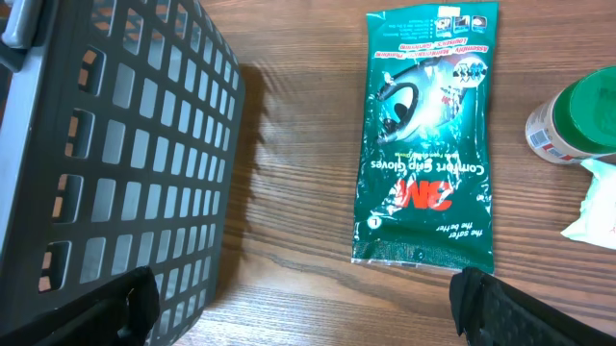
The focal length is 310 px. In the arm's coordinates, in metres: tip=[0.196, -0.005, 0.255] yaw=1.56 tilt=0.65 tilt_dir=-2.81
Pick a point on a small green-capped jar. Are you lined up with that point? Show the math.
Small green-capped jar: pixel (577, 121)
Where the gripper would land if it went straight down: (365, 238)
Offset right in the image ≈ 0.173 m
Offset up in the image ≈ 0.098 m
Image right, in the arm's axes = (cos(yaw), sin(yaw)) = (cos(1.56), sin(1.56)) = (0.011, 1.000)
Image up, in the arm's axes = (-sin(yaw), cos(yaw)) = (-1.000, 0.011)
Move = offset right * image right + offset up * image up = 0.173 * (0.011, 1.000) + 0.098 * (-1.000, 0.011) = (-0.096, 0.174) m
Target = tip + move = (0.196, -0.005) + (-0.096, 0.174) = (0.100, 0.169) m
Distance to move = sqrt((-0.096)^2 + 0.174^2) = 0.199 m
Lined up (within 0.02 m)? 0.199 >= 0.02, so no
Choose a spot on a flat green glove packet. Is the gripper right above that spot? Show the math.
Flat green glove packet: pixel (429, 135)
Where the gripper would land if it went straight down: (365, 238)
Offset right in the image ≈ 0.071 m
Offset up in the image ≈ 0.111 m
Image right, in the arm's axes = (cos(yaw), sin(yaw)) = (cos(1.56), sin(1.56)) = (0.011, 1.000)
Image up, in the arm's axes = (-sin(yaw), cos(yaw)) = (-1.000, 0.011)
Move = offset right * image right + offset up * image up = 0.071 * (0.011, 1.000) + 0.111 * (-1.000, 0.011) = (-0.110, 0.072) m
Target = tip + move = (0.196, -0.005) + (-0.110, 0.072) = (0.086, 0.067) m
Distance to move = sqrt((-0.110)^2 + 0.072^2) = 0.131 m
Lined up (within 0.02 m)? 0.131 >= 0.02, so no
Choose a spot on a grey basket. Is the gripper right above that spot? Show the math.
Grey basket: pixel (115, 144)
Where the gripper would land if it went straight down: (365, 238)
Offset right in the image ≈ -0.137 m
Offset up in the image ≈ 0.065 m
Image right, in the arm's axes = (cos(yaw), sin(yaw)) = (cos(1.56), sin(1.56)) = (0.011, 1.000)
Image up, in the arm's axes = (-sin(yaw), cos(yaw)) = (-1.000, 0.011)
Move = offset right * image right + offset up * image up = -0.137 * (0.011, 1.000) + 0.065 * (-1.000, 0.011) = (-0.067, -0.136) m
Target = tip + move = (0.196, -0.005) + (-0.067, -0.136) = (0.129, -0.141) m
Distance to move = sqrt((-0.067)^2 + (-0.136)^2) = 0.152 m
Lined up (within 0.02 m)? 0.152 >= 0.02, so no
